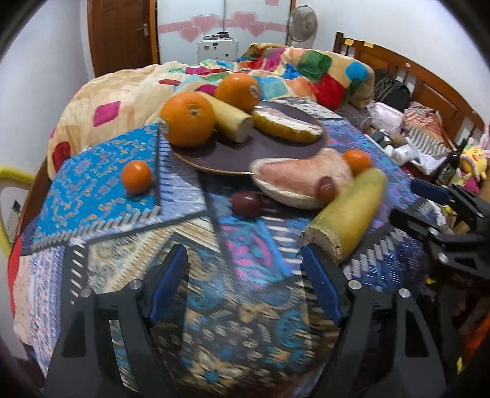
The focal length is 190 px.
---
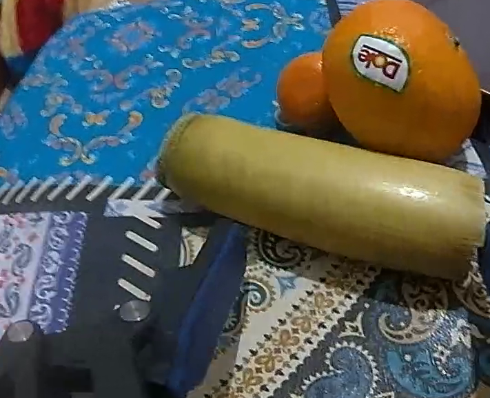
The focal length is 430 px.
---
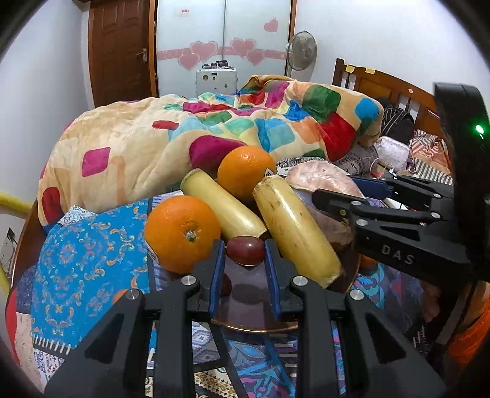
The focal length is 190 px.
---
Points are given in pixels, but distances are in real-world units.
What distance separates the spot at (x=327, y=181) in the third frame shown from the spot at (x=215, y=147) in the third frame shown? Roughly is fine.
The distance separating the spot at (x=327, y=181) in the third frame shown and the spot at (x=215, y=147) in the third frame shown is roughly 27 centimetres.

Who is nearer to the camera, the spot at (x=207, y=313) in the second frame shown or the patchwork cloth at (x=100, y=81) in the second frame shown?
Of the spot at (x=207, y=313) in the second frame shown and the patchwork cloth at (x=100, y=81) in the second frame shown, nearest the camera position is the spot at (x=207, y=313) in the second frame shown.

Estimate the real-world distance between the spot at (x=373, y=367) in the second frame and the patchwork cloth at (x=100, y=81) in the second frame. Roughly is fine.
The spot at (x=373, y=367) in the second frame and the patchwork cloth at (x=100, y=81) in the second frame are 20 centimetres apart.

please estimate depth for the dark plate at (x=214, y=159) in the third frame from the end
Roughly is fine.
The dark plate at (x=214, y=159) in the third frame from the end is at a depth of 19 centimetres.

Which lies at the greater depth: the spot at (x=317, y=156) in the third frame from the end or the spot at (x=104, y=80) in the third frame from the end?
Looking at the spot at (x=317, y=156) in the third frame from the end and the spot at (x=104, y=80) in the third frame from the end, the one further back is the spot at (x=104, y=80) in the third frame from the end.

